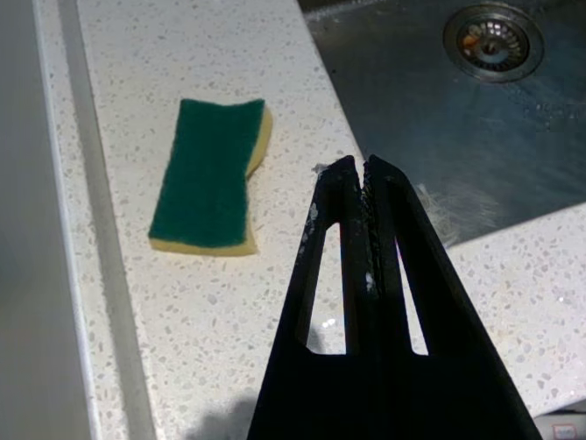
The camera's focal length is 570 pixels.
Tell me: the surface at (388,127) or the surface at (77,10), which is nearer the camera? Reply in plain English.
Answer:
Closer: the surface at (77,10)
Is the surface at (38,135) or is the surface at (74,302) the farther one from the camera? Reply in plain English.
Answer:
That would be the surface at (38,135).
depth from camera for the surface at (453,137)
Roughly is fine. Reply in plain English.
Answer:
Looks like 61 cm.
